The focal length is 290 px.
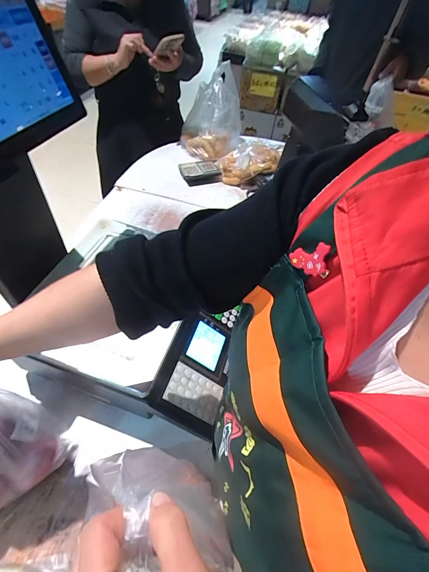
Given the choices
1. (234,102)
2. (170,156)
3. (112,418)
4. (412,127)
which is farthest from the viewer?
(412,127)

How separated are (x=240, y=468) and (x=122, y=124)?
1396 mm

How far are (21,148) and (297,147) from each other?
2.396 ft

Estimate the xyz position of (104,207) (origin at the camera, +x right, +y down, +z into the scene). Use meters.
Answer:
(-0.360, -0.257, 0.955)

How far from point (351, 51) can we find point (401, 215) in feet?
4.299

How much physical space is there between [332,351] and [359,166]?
14.8cm

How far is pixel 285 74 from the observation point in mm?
1990

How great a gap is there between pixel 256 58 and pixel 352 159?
6.927 feet

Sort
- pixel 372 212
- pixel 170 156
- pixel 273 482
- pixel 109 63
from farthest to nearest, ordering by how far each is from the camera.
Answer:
pixel 170 156 > pixel 109 63 > pixel 273 482 > pixel 372 212

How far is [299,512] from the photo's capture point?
221 millimetres

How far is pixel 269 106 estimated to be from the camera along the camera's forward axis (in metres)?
2.104

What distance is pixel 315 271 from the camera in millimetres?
231

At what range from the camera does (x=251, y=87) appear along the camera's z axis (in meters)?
1.928

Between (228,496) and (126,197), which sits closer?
(228,496)

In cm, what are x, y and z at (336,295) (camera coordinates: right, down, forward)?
(9.2, 0.7, 22.1)

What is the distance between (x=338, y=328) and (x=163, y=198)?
0.919 metres

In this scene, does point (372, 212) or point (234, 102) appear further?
point (234, 102)

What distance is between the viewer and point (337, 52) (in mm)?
1121

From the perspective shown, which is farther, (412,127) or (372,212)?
(412,127)

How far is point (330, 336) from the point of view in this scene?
0.231 meters

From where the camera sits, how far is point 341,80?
45.94 inches

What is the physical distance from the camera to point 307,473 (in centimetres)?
22.3

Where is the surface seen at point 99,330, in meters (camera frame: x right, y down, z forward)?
(-0.130, 0.050, 0.330)
